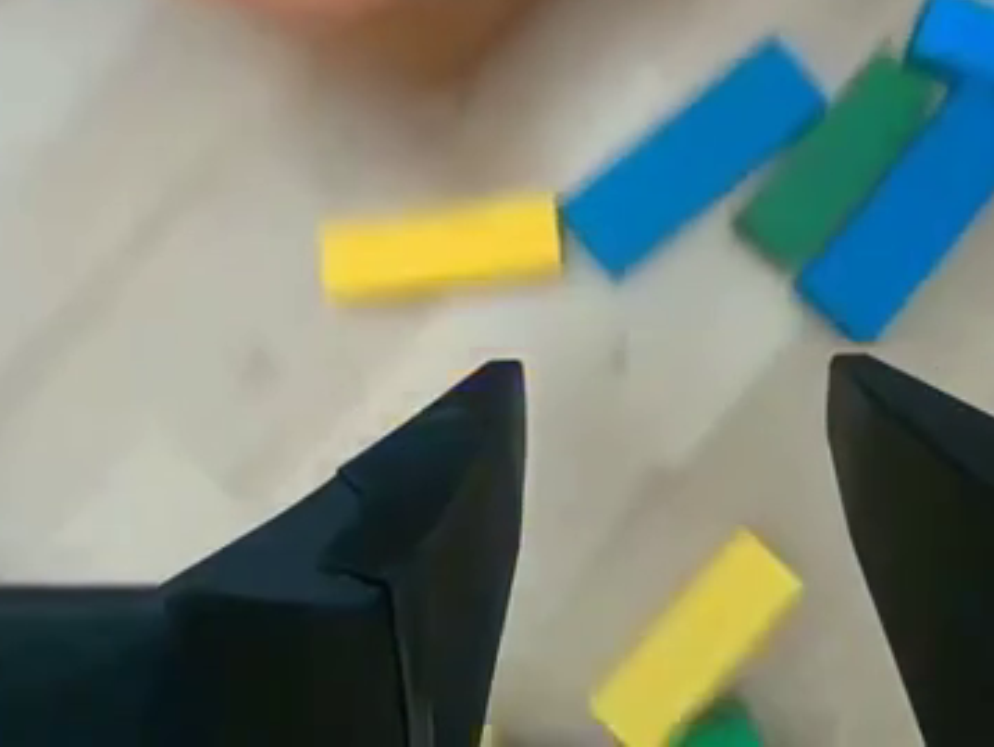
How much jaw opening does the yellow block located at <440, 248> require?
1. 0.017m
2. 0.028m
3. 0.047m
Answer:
2. 0.028m
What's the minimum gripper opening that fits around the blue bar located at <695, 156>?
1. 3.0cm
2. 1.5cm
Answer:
1. 3.0cm
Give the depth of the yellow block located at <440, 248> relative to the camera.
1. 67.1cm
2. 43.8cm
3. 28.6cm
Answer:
3. 28.6cm
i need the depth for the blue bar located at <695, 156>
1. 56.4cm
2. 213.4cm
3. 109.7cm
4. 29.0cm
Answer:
4. 29.0cm
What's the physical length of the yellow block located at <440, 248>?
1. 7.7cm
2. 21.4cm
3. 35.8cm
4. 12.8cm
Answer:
1. 7.7cm
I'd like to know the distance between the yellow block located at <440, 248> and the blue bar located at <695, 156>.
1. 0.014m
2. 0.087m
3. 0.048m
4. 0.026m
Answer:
2. 0.087m
